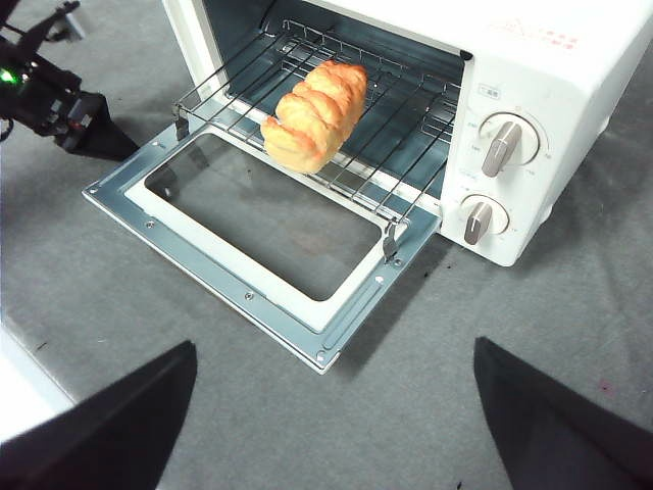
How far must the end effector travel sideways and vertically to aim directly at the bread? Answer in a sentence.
Centering the claw on the bread means moving it 0.5 inches to the left and 1.4 inches up.
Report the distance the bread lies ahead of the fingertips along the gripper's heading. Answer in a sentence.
Projected onto the approach axis, the distance from the fingertips to the bread comes to 10.3 inches.
